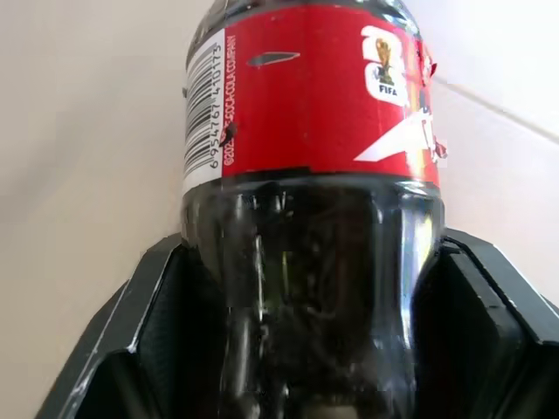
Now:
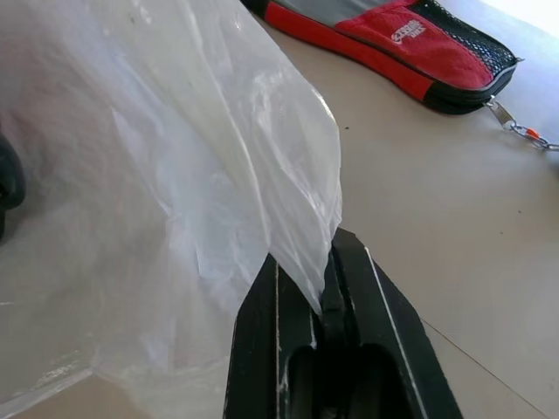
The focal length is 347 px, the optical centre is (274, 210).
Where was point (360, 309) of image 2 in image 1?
on the gripper
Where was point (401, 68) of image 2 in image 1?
out of view
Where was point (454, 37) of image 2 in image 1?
out of view
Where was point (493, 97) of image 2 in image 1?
out of view
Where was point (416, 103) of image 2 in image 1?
out of view
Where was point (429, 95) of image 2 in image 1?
out of view
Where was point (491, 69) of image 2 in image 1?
out of view
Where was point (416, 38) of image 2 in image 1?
out of view
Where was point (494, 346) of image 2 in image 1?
out of view
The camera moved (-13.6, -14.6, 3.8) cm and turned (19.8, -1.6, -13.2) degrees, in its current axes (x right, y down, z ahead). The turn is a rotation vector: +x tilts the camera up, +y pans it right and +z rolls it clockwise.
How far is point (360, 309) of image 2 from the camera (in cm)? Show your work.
Match in image 1: it moves with the camera, so can't triangulate
Depth by eye ≈ 6.1 cm
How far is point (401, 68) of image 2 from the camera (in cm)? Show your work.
Match in image 1: out of view, so can't triangulate
Depth by eye ≈ 25.7 cm
